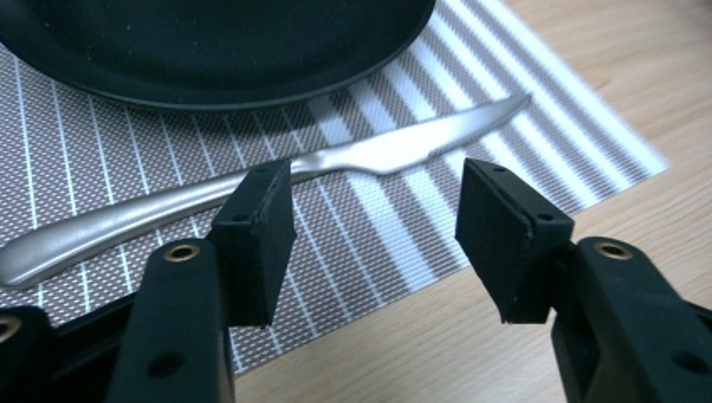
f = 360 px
Prompt: Quick check: how far is the spot at [566, 128] from the knife seen at [318, 163] (centimeters)? Leave out the unit.
Response: 12.5

Prompt: Distance between the spot at [662, 188] and the spot at [373, 348] please
Measure in centimeters. Leave out the unit.
Response: 15.3

Prompt: is the knife seen at [318, 163] nearer to camera compared to the spot at [373, 348]
Response: Nope

Prompt: The spot at [649, 232] or the spot at [566, 128], which one's closer?
Response: spot at [649, 232]

Prompt: Is the spot at [427, 304] more than 20 cm from where the picture was taken?
Response: Nope

